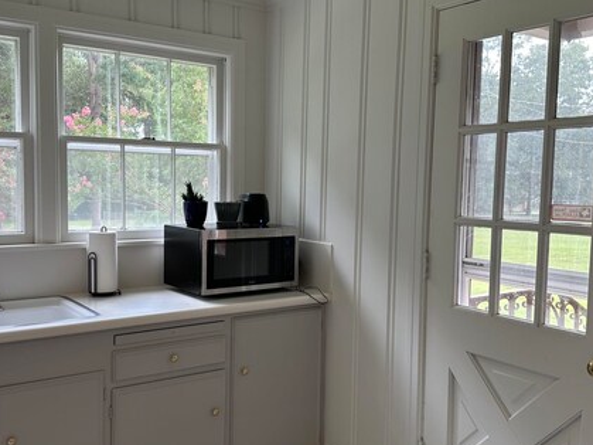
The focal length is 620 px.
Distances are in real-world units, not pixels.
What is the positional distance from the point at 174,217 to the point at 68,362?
1.08 m

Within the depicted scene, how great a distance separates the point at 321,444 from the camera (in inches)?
120

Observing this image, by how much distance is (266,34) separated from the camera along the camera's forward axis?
3362 millimetres

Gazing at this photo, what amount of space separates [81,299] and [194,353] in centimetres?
57

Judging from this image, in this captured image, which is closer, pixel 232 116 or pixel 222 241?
pixel 222 241

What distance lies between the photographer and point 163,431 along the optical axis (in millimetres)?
2521

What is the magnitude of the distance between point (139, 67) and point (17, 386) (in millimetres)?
1617

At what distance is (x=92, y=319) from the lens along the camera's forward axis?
232cm

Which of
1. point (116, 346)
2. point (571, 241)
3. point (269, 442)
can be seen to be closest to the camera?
point (571, 241)

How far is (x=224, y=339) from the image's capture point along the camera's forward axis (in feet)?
8.75

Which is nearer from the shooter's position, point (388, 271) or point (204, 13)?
point (388, 271)

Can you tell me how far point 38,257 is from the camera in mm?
2716

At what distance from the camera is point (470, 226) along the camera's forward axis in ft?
7.52

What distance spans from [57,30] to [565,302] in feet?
7.66

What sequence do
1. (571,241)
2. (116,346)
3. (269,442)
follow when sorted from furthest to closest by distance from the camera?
(269,442) → (116,346) → (571,241)

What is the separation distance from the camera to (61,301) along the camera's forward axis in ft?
8.78

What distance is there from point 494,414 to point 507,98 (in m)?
1.12

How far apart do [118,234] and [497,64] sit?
1.86m

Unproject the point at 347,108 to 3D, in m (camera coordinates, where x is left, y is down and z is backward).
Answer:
(-0.23, -0.52, -2.84)

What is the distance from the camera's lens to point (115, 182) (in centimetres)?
300

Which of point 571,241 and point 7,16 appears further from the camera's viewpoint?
point 7,16

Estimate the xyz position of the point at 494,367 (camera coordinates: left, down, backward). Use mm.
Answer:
(-712, 523, -2240)

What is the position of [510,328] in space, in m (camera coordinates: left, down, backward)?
(-0.74, 0.37, -2.17)
